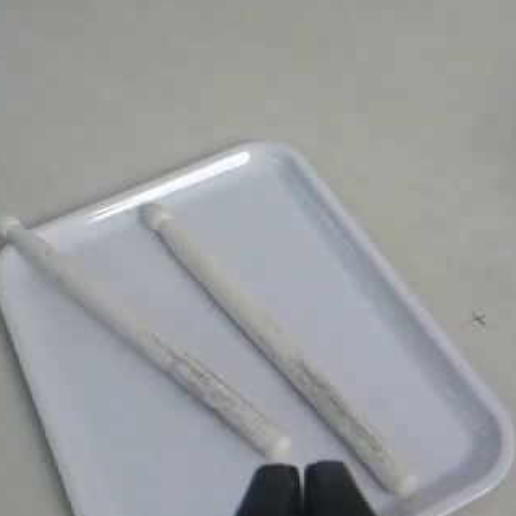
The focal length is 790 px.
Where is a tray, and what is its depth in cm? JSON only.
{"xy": [114, 481], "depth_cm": 38.0}
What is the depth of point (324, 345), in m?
0.42
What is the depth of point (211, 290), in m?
0.44
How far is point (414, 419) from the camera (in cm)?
38.6
